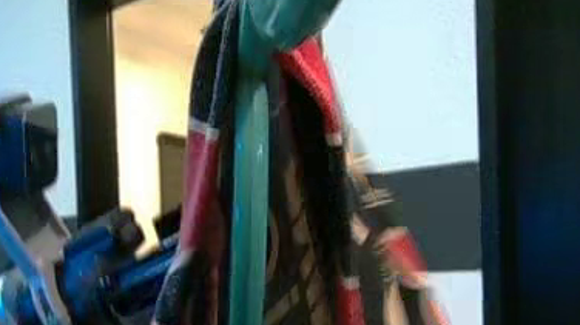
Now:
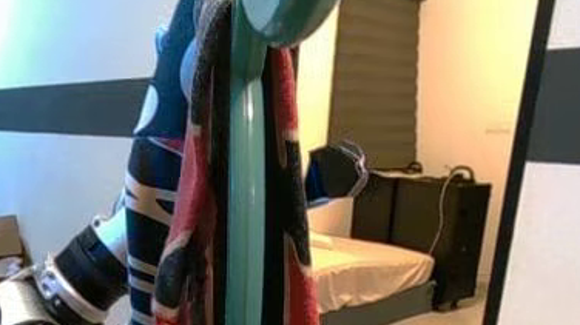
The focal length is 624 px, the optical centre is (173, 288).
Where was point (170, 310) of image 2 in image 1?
moved
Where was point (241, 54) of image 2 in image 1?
on the gripper
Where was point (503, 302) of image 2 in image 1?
out of view
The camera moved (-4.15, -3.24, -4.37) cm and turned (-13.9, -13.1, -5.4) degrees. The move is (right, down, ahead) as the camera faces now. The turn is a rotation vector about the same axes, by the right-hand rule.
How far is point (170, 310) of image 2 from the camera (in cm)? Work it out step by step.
In image 1: it moved, so can't triangulate
Depth by eye ≈ 9.4 cm
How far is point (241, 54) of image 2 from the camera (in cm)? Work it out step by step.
In image 1: it moves with the camera, so can't triangulate
Depth by eye ≈ 8.2 cm
